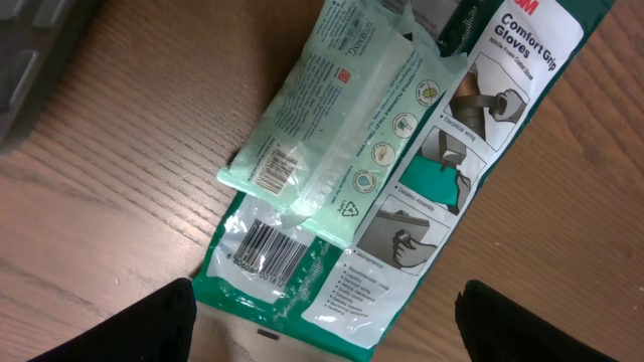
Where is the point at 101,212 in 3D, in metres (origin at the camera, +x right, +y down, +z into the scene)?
(-0.131, 0.018, 0.190)

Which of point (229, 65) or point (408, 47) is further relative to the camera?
point (229, 65)

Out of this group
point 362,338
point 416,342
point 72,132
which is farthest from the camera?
point 416,342

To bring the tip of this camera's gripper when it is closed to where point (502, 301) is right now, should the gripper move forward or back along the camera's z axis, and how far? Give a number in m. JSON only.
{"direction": "back", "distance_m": 0.019}

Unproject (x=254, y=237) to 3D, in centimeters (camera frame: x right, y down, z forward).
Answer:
(-4.2, 3.4, 19.6)

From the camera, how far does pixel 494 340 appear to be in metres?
0.076

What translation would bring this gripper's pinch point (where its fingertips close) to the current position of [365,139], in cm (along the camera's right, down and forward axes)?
(2.2, -5.5, 7.1)

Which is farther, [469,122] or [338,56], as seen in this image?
[469,122]

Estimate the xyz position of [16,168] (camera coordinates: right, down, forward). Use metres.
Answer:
(-0.169, -0.007, 0.178)

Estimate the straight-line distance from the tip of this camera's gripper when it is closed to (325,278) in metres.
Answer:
0.112

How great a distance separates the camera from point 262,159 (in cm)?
16.6

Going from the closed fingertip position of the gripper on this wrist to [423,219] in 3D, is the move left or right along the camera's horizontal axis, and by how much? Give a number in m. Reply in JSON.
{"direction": "right", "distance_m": 0.061}

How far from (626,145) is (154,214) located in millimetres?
321

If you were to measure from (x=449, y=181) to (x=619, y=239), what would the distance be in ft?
0.549

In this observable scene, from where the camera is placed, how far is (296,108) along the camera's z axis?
160 millimetres

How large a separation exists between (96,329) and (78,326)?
190 mm

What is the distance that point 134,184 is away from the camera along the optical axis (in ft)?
0.619

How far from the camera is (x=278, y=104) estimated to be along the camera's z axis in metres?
0.166

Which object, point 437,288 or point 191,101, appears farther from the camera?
point 437,288

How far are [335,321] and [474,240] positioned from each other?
4.41 inches

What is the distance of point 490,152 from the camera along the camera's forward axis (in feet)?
0.662

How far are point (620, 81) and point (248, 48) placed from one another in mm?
243

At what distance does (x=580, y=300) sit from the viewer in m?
0.259

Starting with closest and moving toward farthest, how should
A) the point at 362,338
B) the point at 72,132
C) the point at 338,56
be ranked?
the point at 338,56 < the point at 72,132 < the point at 362,338

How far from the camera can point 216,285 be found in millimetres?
199

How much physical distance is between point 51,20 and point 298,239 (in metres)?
0.150

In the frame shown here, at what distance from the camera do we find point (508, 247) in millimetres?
237
